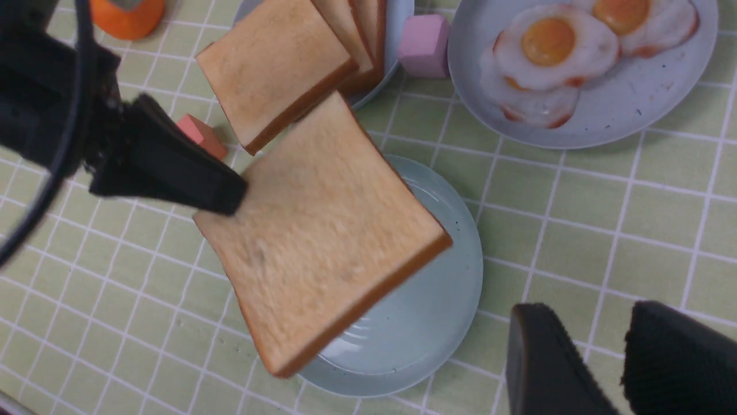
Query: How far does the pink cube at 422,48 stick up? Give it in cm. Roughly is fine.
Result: 4 cm
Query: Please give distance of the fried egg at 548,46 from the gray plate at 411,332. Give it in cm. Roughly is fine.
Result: 24 cm
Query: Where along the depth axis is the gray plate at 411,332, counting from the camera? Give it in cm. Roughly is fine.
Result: 40 cm
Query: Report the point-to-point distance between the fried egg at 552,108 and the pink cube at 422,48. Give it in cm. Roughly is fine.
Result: 11 cm
